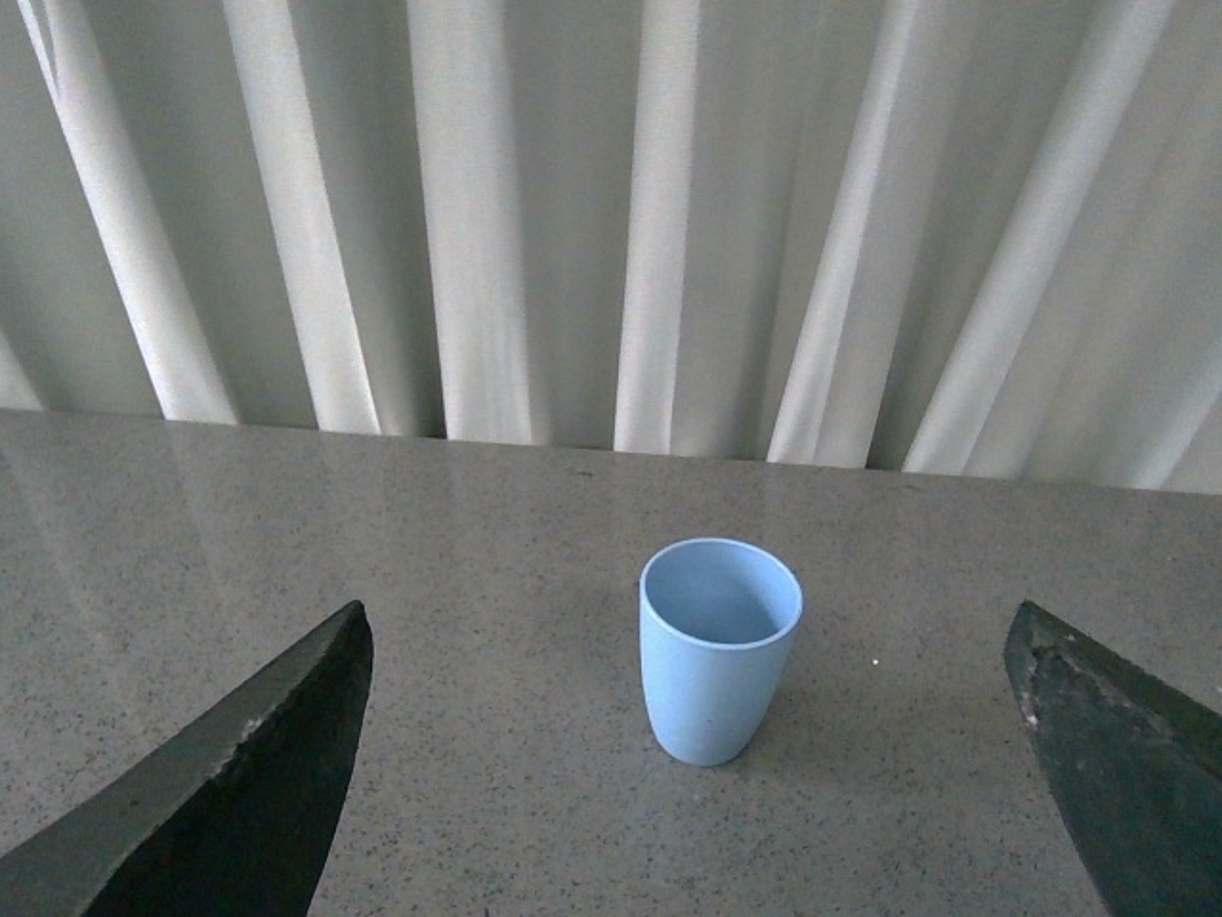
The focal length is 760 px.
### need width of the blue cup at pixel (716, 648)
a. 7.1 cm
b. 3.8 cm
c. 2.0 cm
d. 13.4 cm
a.

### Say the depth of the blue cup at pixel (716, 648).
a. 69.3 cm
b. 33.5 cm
b.

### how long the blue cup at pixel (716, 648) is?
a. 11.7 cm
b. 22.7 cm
a.

